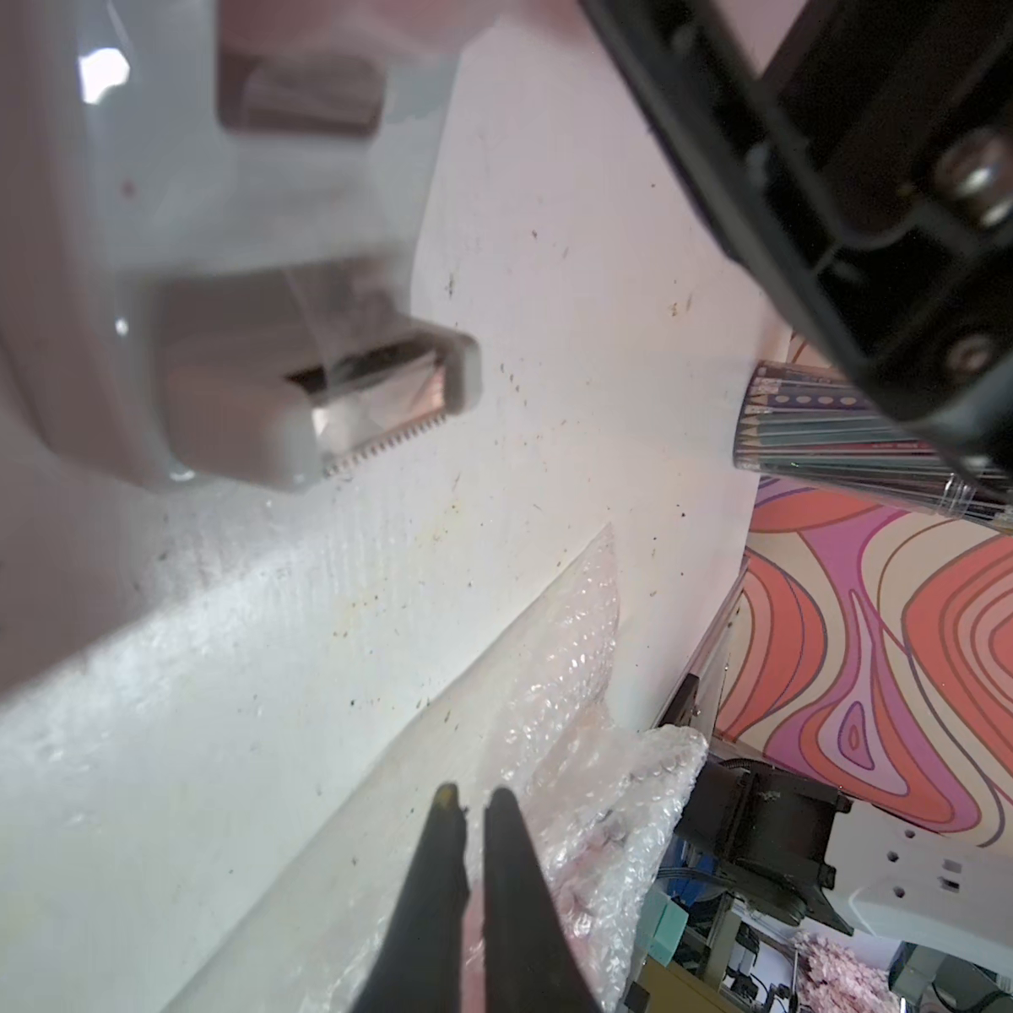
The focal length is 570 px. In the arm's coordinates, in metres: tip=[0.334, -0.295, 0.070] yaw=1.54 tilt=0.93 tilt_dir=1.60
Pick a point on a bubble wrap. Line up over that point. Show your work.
Bubble wrap: at (614, 796)
Where the gripper would land: (278, 685)
Gap right in the picture ~ 0.127 m
Gap up in the picture ~ -0.128 m
Picture right, in the arm's axes = (cos(yaw), sin(yaw)) = (cos(1.54), sin(1.54)) = (0.031, 1.000)
Picture up, in the arm's axes = (-sin(yaw), cos(yaw)) = (-1.000, 0.031)
Move = gap right * picture right + gap up * picture up = 0.127 * (0.031, 1.000) + (-0.128) * (-1.000, 0.031) = (0.132, 0.123) m
Goal = tip + move = (0.334, -0.295) + (0.132, 0.123) = (0.466, -0.172) m
Length of the move = sqrt(0.132**2 + 0.123**2) = 0.180 m
Lined up to begin with (within 0.02 m)? 0.180 >= 0.02, so no
